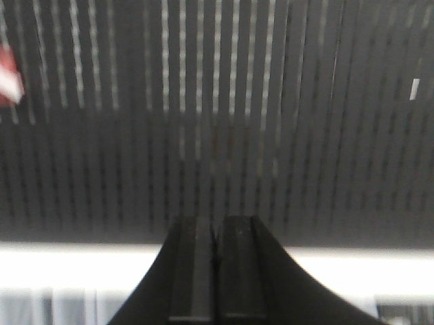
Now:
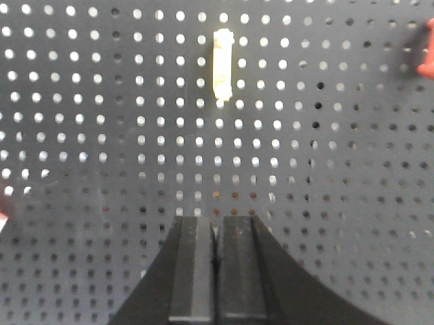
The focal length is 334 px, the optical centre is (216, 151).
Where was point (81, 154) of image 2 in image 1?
[92, 28]
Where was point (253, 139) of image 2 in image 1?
[250, 15]
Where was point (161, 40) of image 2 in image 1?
out of view
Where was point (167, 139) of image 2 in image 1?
[171, 14]
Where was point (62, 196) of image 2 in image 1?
[73, 70]
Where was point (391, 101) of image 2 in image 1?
out of view
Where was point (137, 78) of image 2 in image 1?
out of view
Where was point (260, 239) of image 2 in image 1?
on the gripper
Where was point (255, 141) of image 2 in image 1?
[252, 16]
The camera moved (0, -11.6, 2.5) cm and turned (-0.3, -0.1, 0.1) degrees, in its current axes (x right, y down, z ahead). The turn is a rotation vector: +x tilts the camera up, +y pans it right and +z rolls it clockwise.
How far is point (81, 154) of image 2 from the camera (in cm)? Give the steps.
Same point in image 1: (92, 28)
Lens distortion: small
Corrected for the turn = (92, 28) rotated by (0.3, 0.1, -0.1) degrees = (92, 26)
Parallax in y = 26 - 154 = -128 px
Pixels from centre = 26 - 151 = -125 px
Depth = (focal length · move down - pixels from centre · move ahead) / parallax = (334 · (-11.6) - (-125) · 2.5) / (-128) = (-3874.4 - (-312.5)) / (-128) = -3561.9 / (-128) = 27.8 cm
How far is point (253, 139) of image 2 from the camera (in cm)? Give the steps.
Same point in image 1: (250, 15)
Lens distortion: small
Corrected for the turn = (250, 15) rotated by (0.3, 0.1, -0.1) degrees = (250, 13)
Parallax in y = 13 - 139 = -126 px
Pixels from centre = 13 - 151 = -138 px
Depth = (focal length · move down - pixels from centre · move ahead) / parallax = (334 · (-11.6) - (-138) · 2.5) / (-126) = (-3874.4 - (-345)) / (-126) = -3529.4 / (-126) = 28.0 cm
